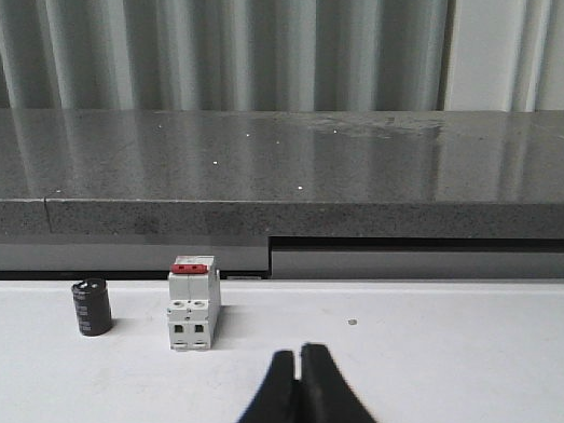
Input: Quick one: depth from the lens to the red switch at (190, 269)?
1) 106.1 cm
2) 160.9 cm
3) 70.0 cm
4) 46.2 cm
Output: 4
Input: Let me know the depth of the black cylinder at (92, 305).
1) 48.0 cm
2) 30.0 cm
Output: 1
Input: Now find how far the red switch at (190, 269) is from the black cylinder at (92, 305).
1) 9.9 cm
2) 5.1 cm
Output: 1
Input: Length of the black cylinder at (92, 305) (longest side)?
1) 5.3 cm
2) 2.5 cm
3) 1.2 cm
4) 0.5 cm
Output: 1
